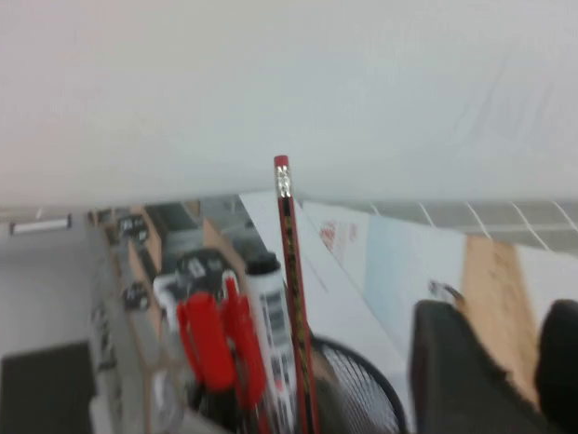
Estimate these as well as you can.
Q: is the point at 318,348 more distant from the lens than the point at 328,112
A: No.
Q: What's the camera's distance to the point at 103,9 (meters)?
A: 0.375 m from the camera.
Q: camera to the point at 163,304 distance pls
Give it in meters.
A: I'd say 0.388 m.
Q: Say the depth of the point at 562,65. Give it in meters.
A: It's 0.463 m away.
